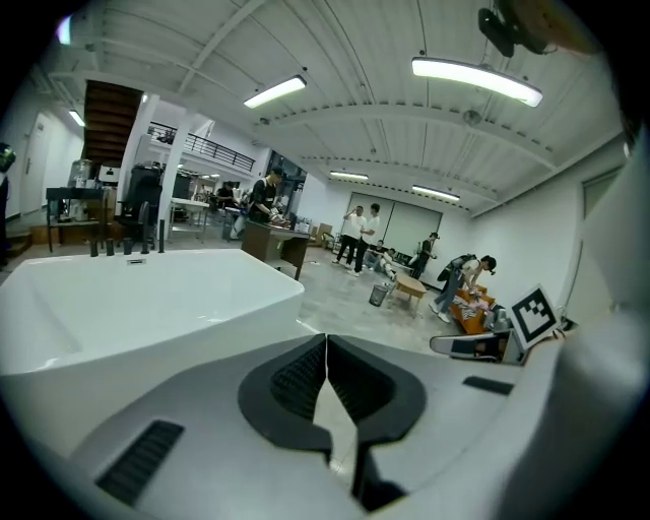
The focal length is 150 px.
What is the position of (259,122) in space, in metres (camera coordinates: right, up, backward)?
(-1.508, 3.189, -2.679)

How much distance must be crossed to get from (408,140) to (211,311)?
11.694 ft

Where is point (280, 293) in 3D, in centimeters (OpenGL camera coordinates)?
(-21.2, -16.0, -71.4)

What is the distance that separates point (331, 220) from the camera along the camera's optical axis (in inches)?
217.31

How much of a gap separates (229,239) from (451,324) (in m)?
5.119

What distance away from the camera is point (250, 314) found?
1.698 feet

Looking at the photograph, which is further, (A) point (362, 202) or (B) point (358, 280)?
(A) point (362, 202)

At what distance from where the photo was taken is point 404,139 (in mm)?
2231

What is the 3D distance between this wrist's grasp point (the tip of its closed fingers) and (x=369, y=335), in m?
1.623

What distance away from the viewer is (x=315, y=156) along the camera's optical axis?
4219 mm

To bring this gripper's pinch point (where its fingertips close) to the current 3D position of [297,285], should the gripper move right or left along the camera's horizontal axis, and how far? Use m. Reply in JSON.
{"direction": "left", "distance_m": 0.163}

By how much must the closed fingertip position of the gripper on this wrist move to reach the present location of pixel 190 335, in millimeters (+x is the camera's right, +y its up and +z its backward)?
(-388, -161, -215)

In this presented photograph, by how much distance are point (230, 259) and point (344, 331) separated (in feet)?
4.029

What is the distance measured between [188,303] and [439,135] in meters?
3.467

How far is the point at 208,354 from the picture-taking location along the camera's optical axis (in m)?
0.392

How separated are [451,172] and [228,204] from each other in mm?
5815

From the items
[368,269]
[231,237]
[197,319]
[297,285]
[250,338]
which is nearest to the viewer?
[197,319]

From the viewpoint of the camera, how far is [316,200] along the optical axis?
5379 mm

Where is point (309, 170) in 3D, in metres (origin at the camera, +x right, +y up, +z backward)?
(-0.525, 3.051, -4.752)

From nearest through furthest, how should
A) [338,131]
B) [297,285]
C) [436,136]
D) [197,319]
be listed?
[197,319] → [297,285] → [436,136] → [338,131]

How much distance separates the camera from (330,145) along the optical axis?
332.6 cm

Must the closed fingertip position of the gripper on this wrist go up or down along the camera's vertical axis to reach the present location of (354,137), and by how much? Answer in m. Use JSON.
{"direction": "up", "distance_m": 2.648}

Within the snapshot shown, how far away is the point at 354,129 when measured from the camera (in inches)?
95.51

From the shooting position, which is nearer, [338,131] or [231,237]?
[338,131]

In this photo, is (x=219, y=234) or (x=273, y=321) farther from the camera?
(x=219, y=234)

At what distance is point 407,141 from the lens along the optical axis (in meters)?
2.254

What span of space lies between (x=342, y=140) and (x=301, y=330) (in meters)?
3.786
